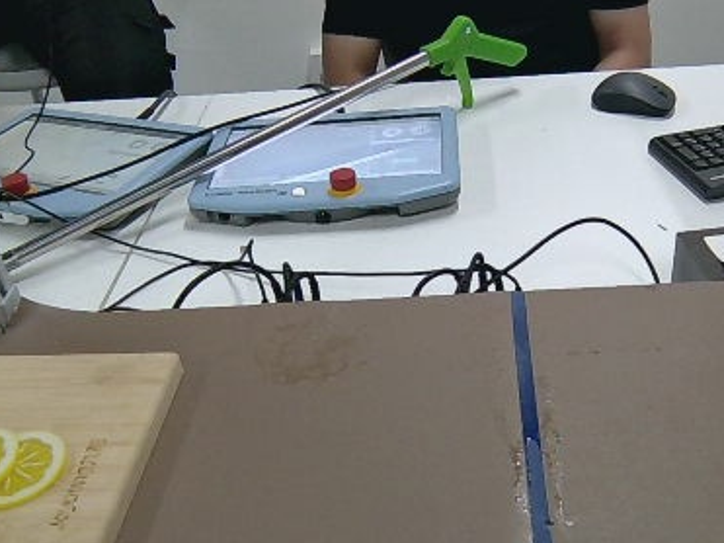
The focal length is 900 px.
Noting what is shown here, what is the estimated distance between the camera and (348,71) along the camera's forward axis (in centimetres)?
145.3

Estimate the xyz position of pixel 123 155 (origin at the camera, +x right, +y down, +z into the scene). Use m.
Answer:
(-0.280, -0.136, 1.113)

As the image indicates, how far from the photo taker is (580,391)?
0.56 meters

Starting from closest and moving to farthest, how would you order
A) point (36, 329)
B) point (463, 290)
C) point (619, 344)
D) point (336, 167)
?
point (619, 344) → point (36, 329) → point (463, 290) → point (336, 167)

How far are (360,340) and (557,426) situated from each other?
16.1 centimetres

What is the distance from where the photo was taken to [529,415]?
552 millimetres

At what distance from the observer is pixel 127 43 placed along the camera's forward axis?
1.47 meters

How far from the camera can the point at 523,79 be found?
1278mm

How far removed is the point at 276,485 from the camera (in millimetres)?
526

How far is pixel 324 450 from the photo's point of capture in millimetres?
546

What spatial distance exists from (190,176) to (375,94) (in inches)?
12.72

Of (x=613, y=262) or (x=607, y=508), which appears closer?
(x=607, y=508)

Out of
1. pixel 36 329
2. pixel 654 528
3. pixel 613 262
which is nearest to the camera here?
pixel 654 528

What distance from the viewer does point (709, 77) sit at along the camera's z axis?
1.22 metres

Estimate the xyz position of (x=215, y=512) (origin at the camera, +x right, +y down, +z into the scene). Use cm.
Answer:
(-8.3, 13.7, 51.4)

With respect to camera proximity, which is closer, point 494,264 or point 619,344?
point 619,344

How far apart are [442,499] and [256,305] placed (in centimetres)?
24.2

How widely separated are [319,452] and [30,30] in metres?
1.28

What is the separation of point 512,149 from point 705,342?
1.794 ft

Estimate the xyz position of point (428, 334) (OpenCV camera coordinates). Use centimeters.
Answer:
(4.7, 4.5, 63.1)

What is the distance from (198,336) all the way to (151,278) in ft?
0.98

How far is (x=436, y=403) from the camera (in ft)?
1.87

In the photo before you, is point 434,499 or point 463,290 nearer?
point 434,499
